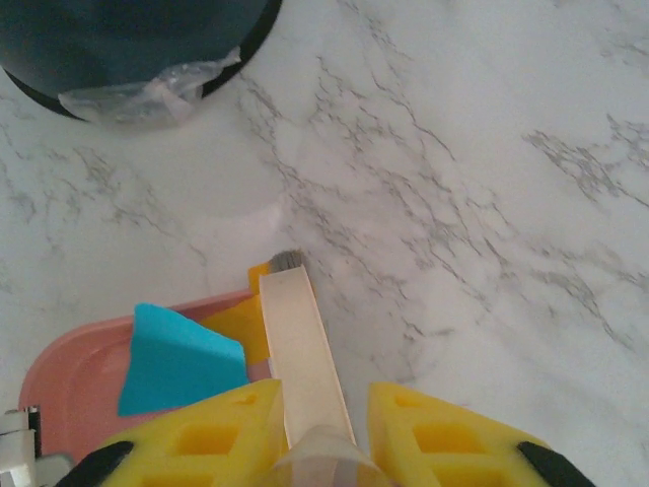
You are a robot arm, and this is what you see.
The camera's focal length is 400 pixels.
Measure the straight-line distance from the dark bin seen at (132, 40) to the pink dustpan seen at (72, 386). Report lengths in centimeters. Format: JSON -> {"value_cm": 21.0}
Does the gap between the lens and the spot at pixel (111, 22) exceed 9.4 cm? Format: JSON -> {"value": true}
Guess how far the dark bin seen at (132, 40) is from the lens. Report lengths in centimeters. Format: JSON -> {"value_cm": 22.2}
